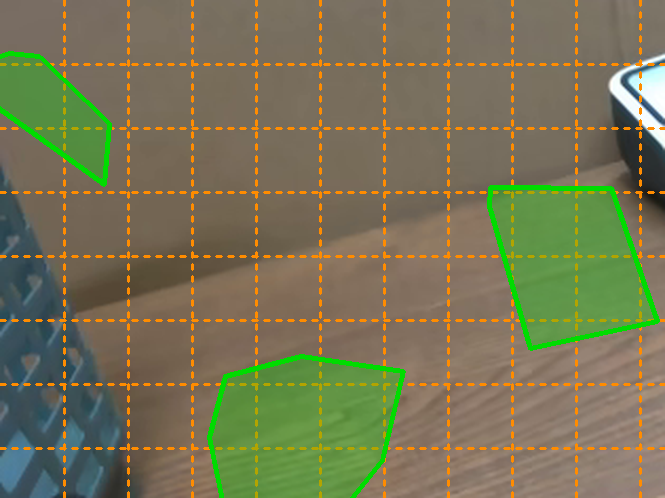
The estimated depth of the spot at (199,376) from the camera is 20 in.
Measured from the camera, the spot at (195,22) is 24 in away.
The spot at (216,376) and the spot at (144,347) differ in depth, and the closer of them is the spot at (216,376).
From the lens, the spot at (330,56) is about 23 in away.
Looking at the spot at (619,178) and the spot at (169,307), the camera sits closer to the spot at (619,178).
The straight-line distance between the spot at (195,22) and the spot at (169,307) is 9 in.
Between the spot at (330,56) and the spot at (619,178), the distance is 10 in.
